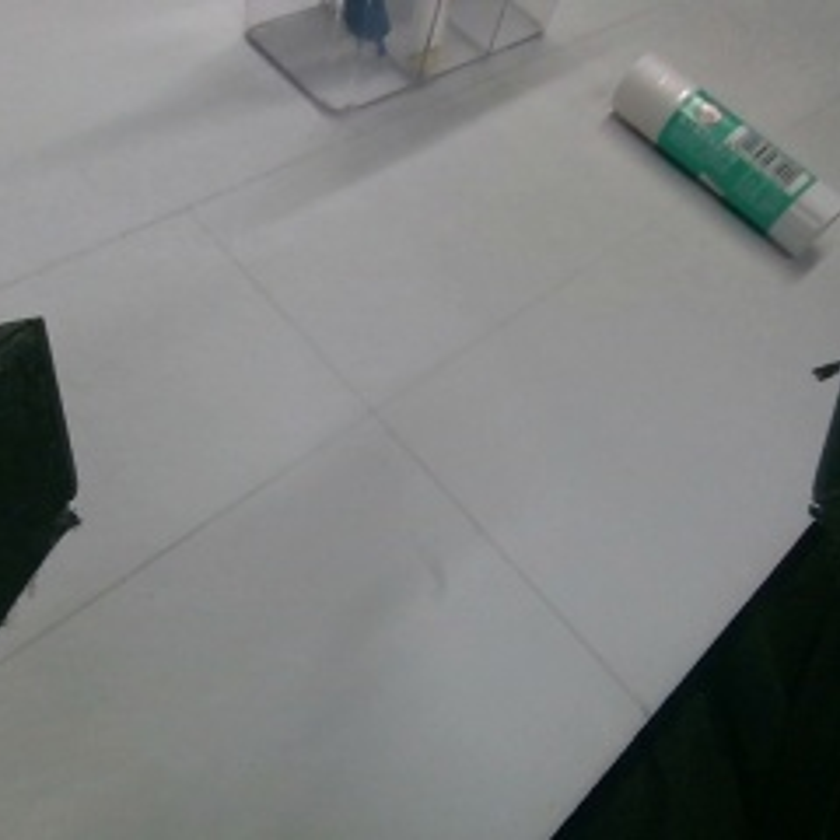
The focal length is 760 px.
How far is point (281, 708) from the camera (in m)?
0.174
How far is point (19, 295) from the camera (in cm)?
21.5
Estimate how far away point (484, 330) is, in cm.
24.2
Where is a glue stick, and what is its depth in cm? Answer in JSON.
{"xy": [771, 190], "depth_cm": 28.0}
